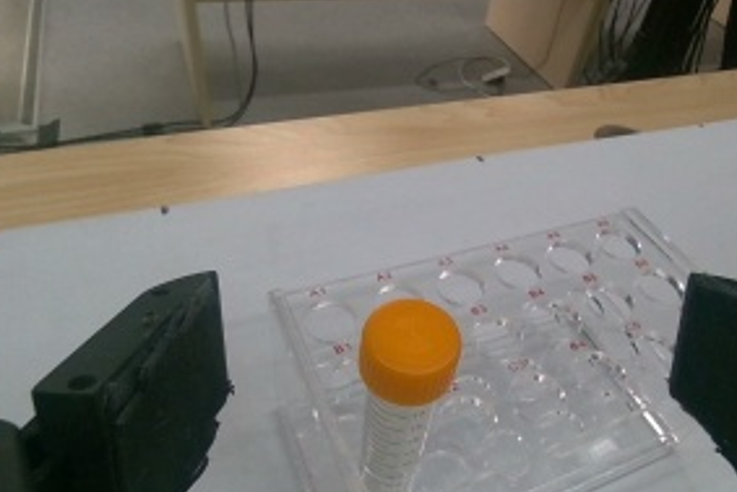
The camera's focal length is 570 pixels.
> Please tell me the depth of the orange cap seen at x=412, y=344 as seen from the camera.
11.5 cm.
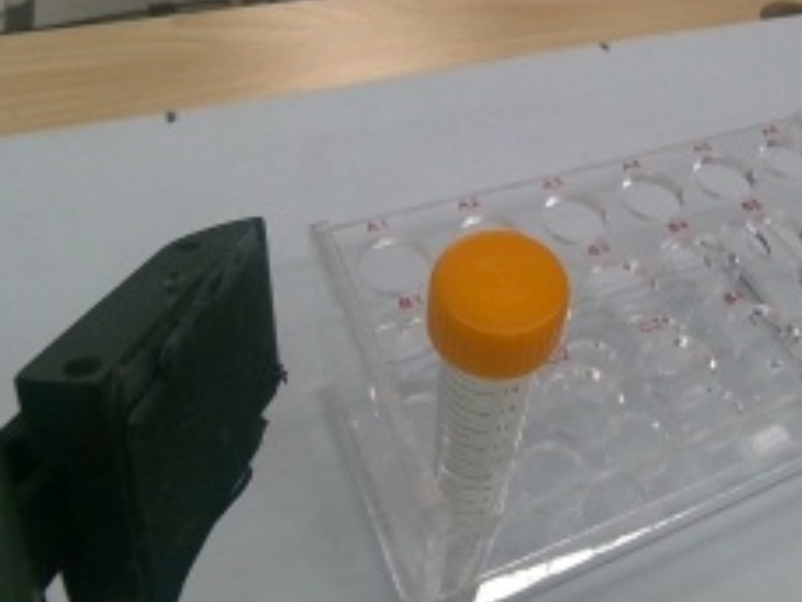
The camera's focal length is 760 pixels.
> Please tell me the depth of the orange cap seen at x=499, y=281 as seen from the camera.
11.2 cm.
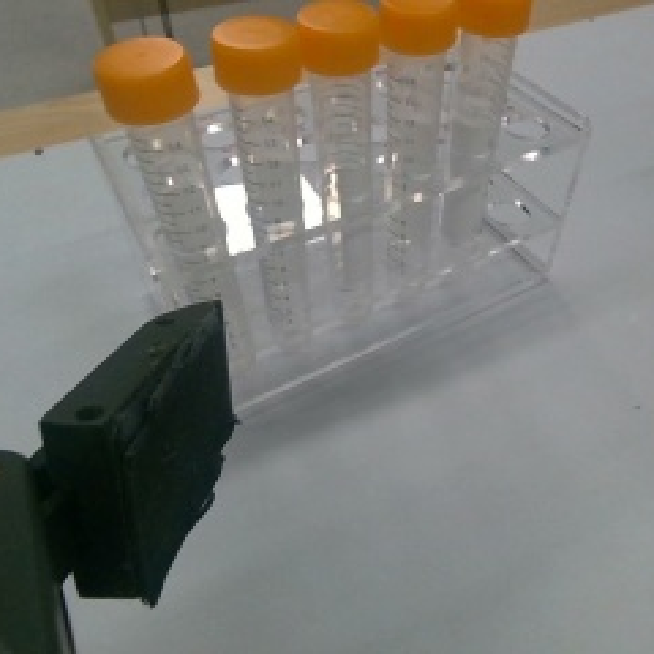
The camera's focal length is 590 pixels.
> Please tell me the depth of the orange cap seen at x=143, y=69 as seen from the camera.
12.7 cm.
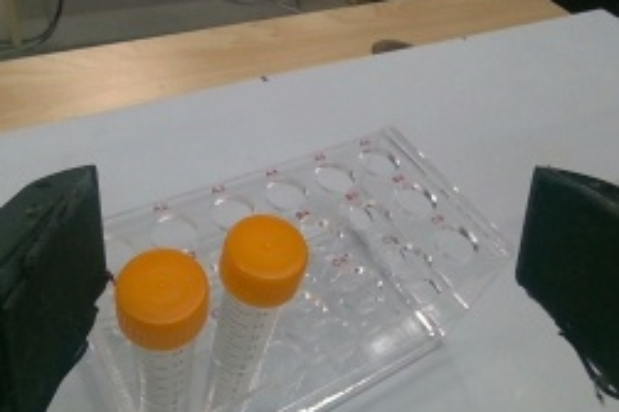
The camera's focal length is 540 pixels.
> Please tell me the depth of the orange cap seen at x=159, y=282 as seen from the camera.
11.9 cm.
